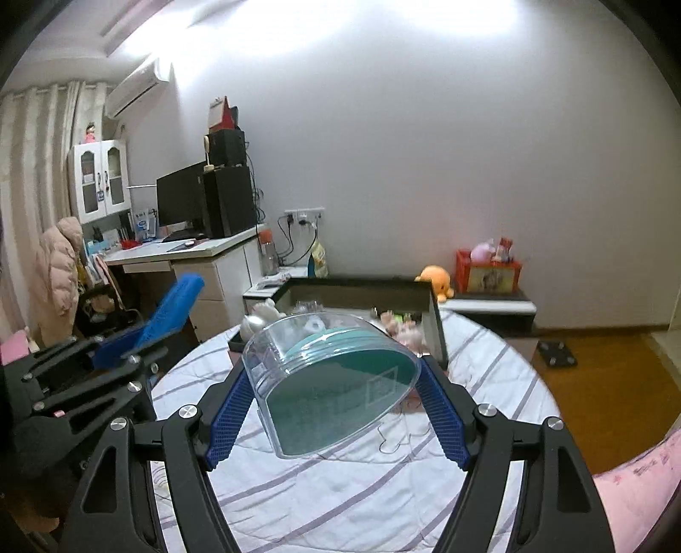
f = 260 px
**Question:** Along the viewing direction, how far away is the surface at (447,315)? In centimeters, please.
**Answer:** Depth: 44.8 cm.

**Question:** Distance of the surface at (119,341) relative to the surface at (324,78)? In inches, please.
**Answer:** Just about 60.4 in.

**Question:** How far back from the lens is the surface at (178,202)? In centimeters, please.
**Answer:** 142.2 cm, roughly.

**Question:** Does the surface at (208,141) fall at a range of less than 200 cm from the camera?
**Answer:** yes

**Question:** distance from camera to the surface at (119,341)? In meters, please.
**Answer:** The depth is 0.121 m.

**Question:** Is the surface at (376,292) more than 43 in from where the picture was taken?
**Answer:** no

